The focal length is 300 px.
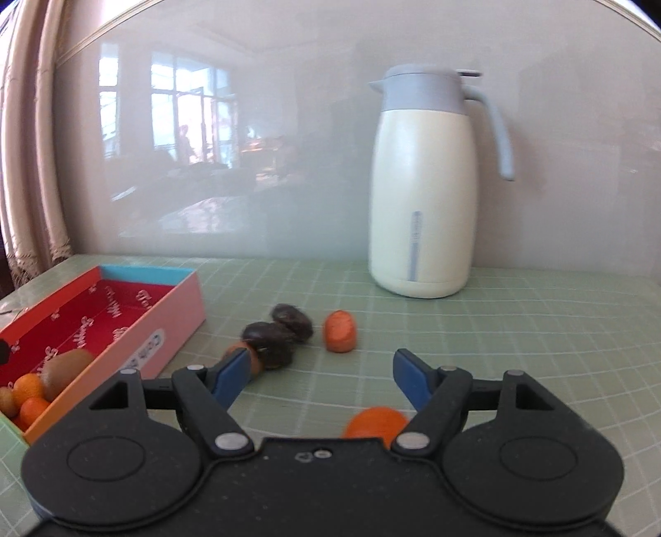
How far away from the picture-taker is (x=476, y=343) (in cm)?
25.8

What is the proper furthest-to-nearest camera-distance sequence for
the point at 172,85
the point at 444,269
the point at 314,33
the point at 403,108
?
the point at 172,85 > the point at 314,33 > the point at 444,269 > the point at 403,108

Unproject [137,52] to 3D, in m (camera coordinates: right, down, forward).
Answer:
(-0.365, -0.445, 0.390)

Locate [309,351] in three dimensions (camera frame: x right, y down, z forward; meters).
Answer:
(-0.013, 0.062, 0.264)

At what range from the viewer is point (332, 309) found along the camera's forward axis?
1.077ft

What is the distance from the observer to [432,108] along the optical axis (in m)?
0.26

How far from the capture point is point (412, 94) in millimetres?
265

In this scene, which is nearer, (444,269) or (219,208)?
(444,269)

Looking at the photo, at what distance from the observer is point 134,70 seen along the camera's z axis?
1.336 feet

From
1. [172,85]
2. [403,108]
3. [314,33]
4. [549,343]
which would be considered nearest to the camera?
[549,343]

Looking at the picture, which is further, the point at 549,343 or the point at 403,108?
the point at 403,108

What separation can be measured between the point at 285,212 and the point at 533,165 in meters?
0.39

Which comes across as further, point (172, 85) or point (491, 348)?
point (172, 85)

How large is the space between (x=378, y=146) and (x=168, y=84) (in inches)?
15.85

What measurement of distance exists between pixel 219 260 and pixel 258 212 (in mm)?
98

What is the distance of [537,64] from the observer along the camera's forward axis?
11.21 inches

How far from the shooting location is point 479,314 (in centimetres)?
30.1

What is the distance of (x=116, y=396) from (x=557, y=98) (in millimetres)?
561

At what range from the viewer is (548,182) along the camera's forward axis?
0.36 metres

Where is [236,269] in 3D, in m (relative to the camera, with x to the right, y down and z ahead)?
(-0.126, -0.016, 0.429)

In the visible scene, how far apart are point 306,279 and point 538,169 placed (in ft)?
1.25

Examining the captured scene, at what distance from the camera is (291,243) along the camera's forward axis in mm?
491

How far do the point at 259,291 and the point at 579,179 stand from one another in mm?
507
